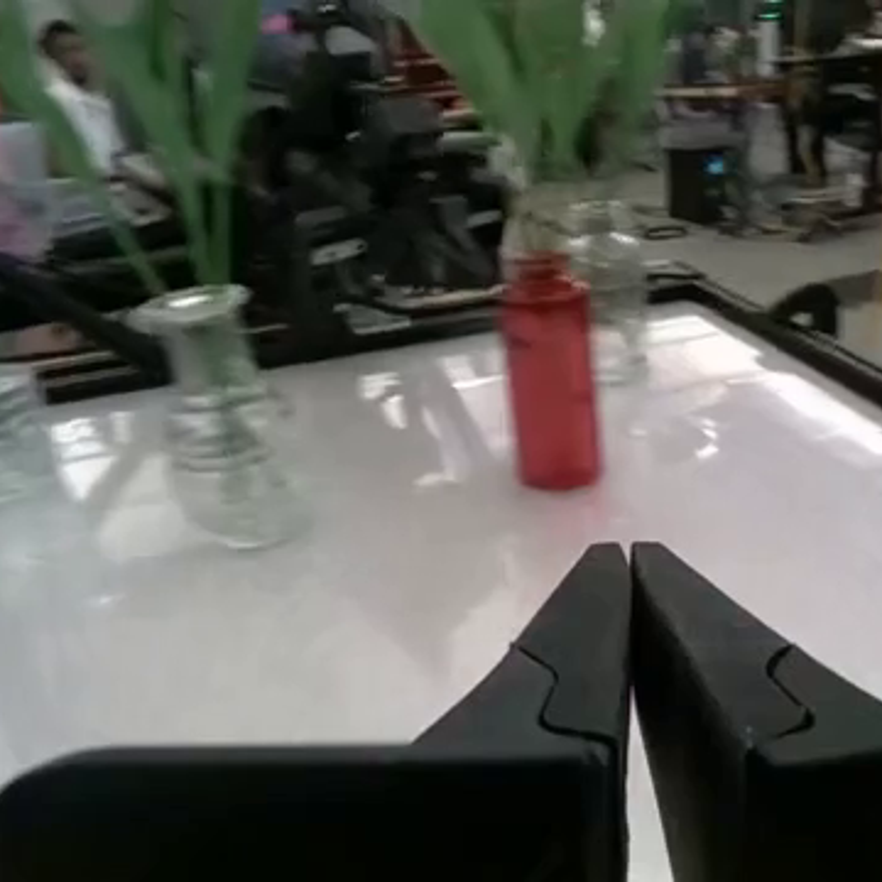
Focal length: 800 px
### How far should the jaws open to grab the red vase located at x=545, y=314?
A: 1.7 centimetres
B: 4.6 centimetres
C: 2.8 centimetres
B

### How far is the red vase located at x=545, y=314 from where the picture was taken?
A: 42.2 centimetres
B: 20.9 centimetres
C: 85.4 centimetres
A

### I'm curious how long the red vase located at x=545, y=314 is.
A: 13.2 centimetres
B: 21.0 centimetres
A

